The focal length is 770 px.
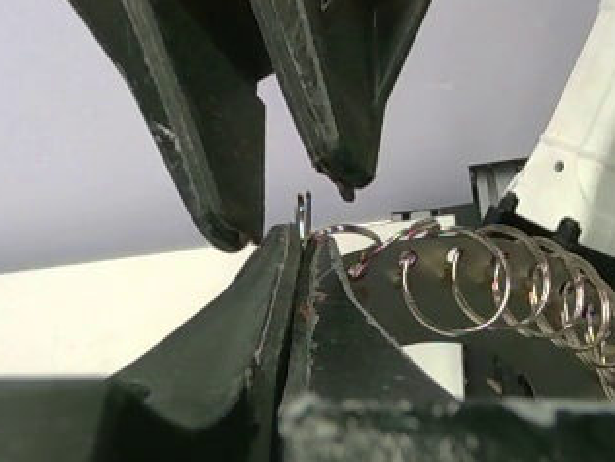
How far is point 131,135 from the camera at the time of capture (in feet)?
2.687

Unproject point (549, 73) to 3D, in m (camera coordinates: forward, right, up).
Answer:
(0.726, 0.235, 0.153)

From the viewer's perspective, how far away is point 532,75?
2.393 ft

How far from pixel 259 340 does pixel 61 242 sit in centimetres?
87.2

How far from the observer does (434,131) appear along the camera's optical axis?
777 millimetres

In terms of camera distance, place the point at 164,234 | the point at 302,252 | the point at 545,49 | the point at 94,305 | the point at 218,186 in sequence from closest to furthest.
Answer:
the point at 302,252
the point at 218,186
the point at 545,49
the point at 94,305
the point at 164,234

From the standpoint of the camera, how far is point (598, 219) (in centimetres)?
43.9

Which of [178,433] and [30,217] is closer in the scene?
[178,433]

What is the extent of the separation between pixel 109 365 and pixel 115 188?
0.786 ft

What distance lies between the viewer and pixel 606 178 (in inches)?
17.17

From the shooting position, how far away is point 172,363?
8.5 cm

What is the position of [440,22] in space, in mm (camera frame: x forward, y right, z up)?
(709, 126, 197)

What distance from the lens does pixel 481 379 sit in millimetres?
570

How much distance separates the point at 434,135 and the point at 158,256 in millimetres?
316

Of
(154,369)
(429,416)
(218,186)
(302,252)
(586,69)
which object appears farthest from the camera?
(586,69)

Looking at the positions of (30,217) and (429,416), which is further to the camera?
(30,217)

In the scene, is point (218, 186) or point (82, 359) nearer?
point (218, 186)

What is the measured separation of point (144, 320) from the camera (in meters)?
0.735

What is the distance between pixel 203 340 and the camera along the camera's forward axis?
0.092 meters

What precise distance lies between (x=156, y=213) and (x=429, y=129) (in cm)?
32.2

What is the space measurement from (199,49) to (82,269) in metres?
0.694

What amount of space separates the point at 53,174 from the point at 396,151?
383 mm

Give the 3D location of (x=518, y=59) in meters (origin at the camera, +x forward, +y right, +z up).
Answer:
(0.722, 0.203, 0.165)
